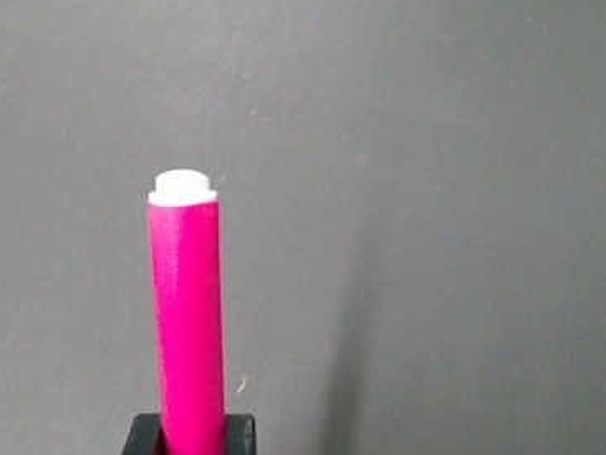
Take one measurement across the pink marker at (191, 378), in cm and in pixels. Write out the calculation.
True size ≈ 1.4 cm
Opposite edges: (159, 380), (222, 378)
Size in pixels = √((222 - 159)² + (380 - 378)²) = 63 px
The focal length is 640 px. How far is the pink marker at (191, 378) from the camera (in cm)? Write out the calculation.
Depth = focal length × true size / size in pixels = 640 × 1.4 / 63 = 14.2 cm
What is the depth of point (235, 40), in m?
0.414
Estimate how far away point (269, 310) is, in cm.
34.0
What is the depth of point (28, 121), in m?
0.387
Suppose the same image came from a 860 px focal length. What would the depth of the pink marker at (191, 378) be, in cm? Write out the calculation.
Depth = focal length × true size / size in pixels = 860 × 1.4 / 63 = 19.1 cm
